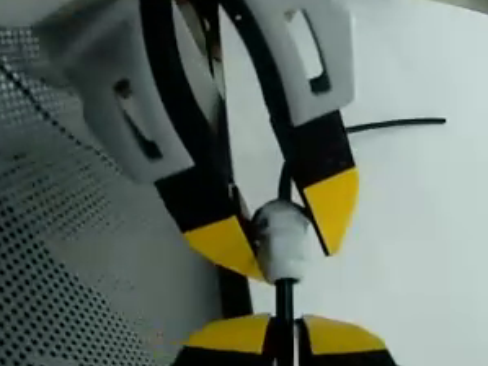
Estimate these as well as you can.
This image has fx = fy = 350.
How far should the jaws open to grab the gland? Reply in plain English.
Best guess: 2 cm.
